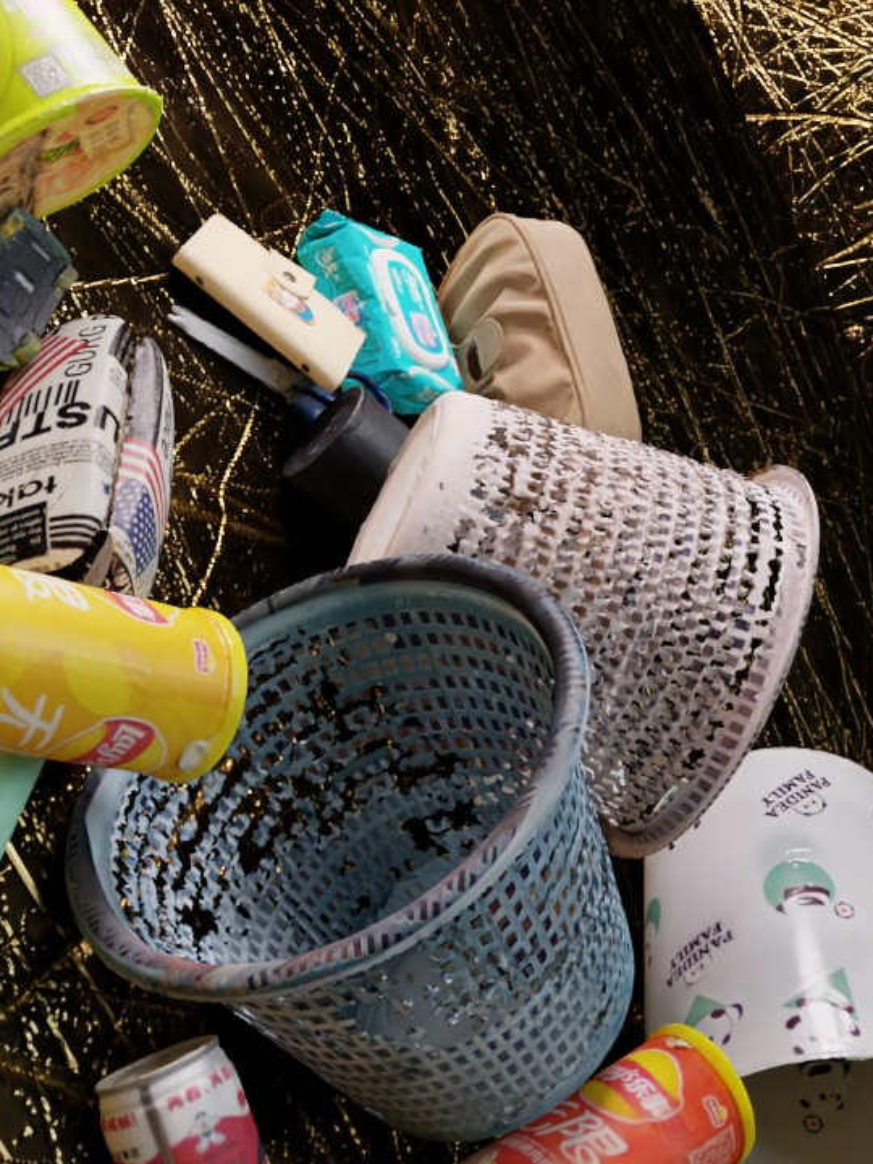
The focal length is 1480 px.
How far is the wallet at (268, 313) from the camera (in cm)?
87.2
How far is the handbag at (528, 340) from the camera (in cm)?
103.4
